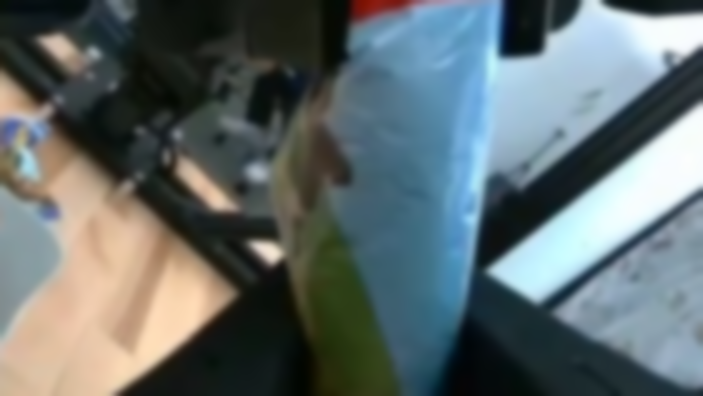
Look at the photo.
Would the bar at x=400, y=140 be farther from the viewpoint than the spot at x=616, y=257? No
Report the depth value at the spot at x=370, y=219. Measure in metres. Approx. 0.079 metres
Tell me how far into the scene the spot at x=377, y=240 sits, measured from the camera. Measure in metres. Approx. 0.080 metres
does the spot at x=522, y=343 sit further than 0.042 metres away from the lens Yes
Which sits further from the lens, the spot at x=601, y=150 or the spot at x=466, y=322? The spot at x=601, y=150
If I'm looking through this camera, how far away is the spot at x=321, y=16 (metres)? Approx. 0.072 metres
